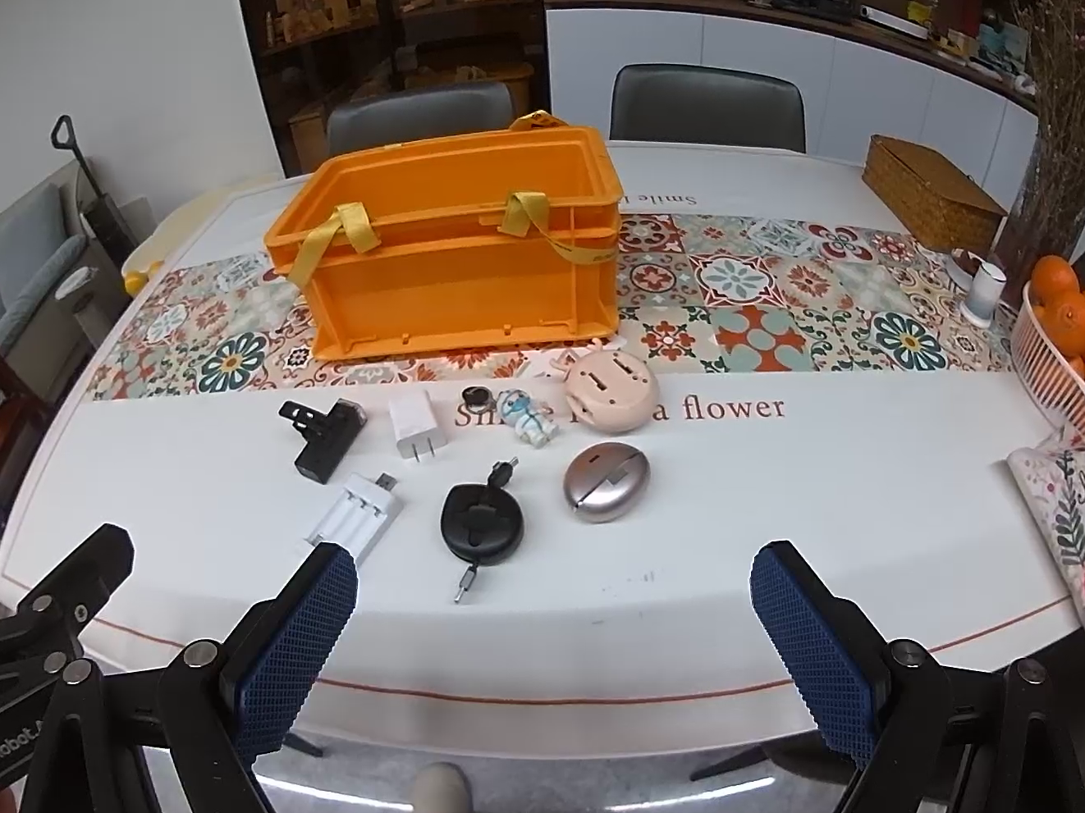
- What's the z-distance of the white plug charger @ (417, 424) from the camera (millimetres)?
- 376 millimetres
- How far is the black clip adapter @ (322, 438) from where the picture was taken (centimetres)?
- 36.7 centimetres
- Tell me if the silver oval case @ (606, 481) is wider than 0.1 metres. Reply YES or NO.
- NO
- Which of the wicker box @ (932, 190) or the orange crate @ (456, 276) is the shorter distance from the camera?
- the orange crate
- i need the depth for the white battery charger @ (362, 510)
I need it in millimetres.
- 346 millimetres
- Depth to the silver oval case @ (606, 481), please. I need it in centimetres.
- 32.8 centimetres
